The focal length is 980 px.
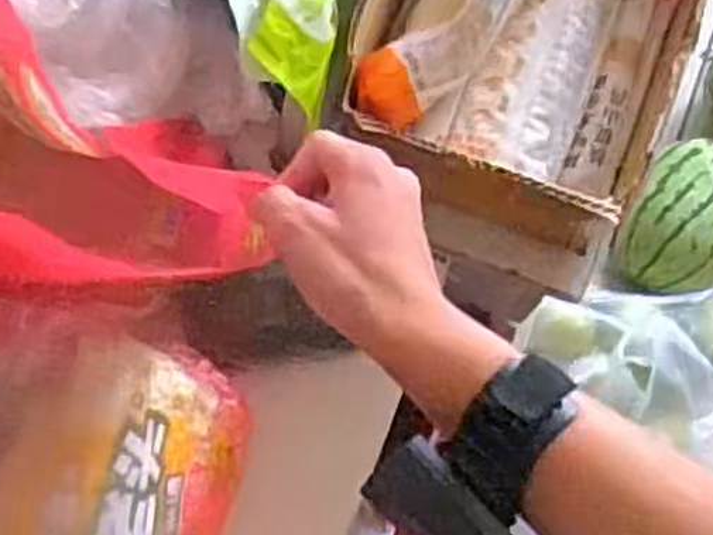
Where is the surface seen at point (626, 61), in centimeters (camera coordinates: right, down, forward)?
(21.0, -16.0, 75.5)

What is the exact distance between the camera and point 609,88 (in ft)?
2.468

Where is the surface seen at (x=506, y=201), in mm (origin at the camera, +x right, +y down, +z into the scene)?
(118, -52, 770)

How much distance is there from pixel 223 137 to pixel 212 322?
0.165 meters

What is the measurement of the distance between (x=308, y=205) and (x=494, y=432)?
13.4 cm

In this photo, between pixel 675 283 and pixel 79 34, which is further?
pixel 675 283

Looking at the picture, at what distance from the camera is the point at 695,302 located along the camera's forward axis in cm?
124.0

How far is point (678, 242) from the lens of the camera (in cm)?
123.9

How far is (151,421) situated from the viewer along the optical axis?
0.594 metres

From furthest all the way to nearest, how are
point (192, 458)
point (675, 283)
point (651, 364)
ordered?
point (675, 283)
point (651, 364)
point (192, 458)

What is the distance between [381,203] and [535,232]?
34.6 cm

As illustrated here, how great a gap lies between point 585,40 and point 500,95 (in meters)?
0.079

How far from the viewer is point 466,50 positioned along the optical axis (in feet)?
2.324

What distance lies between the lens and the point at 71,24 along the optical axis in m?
0.602

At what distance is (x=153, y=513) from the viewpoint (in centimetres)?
59.5

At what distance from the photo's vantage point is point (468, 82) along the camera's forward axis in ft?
2.433

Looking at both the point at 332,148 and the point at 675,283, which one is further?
the point at 675,283

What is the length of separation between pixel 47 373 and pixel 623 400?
0.758 m

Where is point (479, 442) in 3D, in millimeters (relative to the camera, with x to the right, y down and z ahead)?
(52, 74, 418)

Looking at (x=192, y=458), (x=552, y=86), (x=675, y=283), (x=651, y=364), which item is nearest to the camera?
(x=192, y=458)

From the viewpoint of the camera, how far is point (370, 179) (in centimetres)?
45.9

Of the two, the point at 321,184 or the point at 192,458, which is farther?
the point at 192,458
